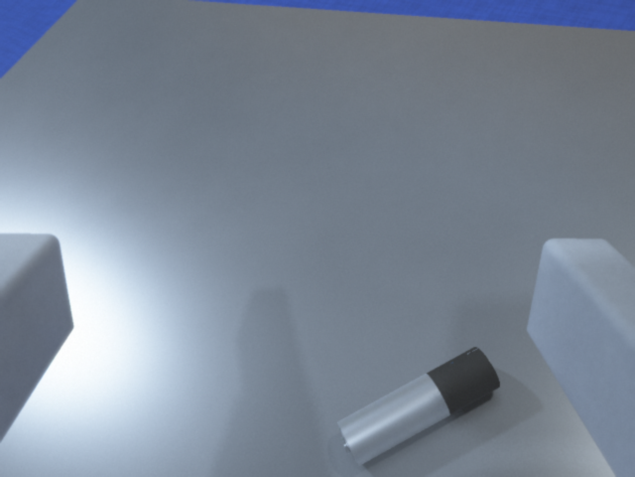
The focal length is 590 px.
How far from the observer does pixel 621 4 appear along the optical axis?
0.278 metres

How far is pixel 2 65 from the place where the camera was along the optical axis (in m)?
0.373

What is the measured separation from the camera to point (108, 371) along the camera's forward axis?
0.223 meters

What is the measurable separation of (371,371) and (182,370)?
0.070m

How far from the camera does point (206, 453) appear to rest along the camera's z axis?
196 millimetres

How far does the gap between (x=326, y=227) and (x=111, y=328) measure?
9.5 centimetres

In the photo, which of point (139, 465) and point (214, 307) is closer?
point (139, 465)

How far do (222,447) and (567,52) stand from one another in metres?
0.223

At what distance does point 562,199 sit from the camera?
8.76 inches

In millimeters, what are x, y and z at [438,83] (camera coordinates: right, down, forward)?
(56, -72, 274)

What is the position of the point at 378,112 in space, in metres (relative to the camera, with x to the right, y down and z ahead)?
(0.028, -0.058, 0.272)

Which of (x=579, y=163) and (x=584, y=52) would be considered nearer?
(x=579, y=163)

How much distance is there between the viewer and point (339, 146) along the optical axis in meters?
0.265

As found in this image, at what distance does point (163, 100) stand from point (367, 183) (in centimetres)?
13.2

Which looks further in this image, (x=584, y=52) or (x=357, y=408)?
(x=584, y=52)

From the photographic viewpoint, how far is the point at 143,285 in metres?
0.244

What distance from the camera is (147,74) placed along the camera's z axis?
331mm

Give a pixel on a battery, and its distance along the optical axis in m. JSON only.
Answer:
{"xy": [418, 404], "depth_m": 0.176}
